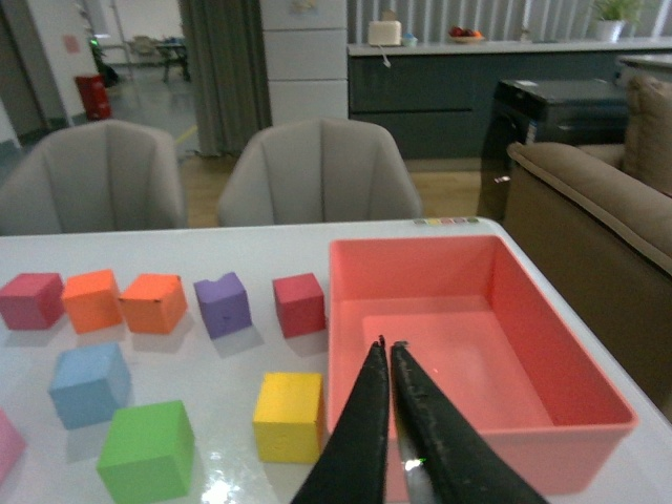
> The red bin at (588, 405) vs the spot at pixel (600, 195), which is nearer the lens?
the red bin at (588, 405)
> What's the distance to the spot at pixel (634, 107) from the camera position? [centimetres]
~151 centimetres
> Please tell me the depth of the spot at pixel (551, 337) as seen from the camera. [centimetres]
~45 centimetres
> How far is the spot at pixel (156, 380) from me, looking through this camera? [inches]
~20 inches
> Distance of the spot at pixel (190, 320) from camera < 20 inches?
nope
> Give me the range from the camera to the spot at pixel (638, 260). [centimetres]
~106 centimetres
